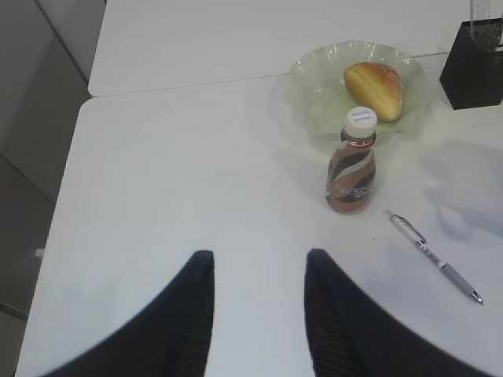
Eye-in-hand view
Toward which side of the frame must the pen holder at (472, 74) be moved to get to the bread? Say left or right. left
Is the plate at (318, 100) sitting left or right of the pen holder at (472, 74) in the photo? left
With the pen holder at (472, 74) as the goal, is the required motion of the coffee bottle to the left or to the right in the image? right
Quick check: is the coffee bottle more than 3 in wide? nope
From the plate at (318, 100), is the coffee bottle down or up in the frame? down
